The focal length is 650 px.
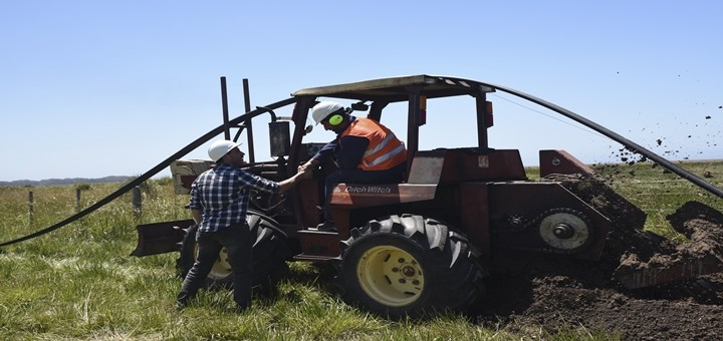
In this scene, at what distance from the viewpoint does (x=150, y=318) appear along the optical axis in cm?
524

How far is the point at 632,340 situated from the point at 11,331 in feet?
15.4

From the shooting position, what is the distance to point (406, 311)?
16.7 feet

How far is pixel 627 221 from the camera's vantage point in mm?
5227

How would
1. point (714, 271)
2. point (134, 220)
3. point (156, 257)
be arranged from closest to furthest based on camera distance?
point (714, 271) → point (156, 257) → point (134, 220)

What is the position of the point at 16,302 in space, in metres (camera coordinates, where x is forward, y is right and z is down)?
(6.03, -3.19, 1.22)

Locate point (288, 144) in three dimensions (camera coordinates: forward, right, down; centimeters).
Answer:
(634, -71, -25)

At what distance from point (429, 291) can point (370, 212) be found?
130 centimetres

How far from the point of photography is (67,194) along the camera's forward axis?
1002 inches

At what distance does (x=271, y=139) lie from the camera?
6.36 meters

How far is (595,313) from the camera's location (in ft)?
15.4

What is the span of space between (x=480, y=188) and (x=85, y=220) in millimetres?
8724

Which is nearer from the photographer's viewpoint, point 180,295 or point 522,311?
point 522,311

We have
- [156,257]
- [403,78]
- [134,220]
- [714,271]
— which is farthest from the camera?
[134,220]

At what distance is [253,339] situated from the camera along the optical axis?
4.80 metres

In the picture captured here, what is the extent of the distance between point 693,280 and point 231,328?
3616 millimetres

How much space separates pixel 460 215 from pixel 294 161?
6.06 ft

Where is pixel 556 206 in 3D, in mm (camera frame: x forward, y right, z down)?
(5039, 1511, 276)

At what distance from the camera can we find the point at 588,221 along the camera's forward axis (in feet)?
15.9

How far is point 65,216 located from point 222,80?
8242 millimetres

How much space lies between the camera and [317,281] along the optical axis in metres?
6.66

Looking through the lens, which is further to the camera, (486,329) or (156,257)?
(156,257)
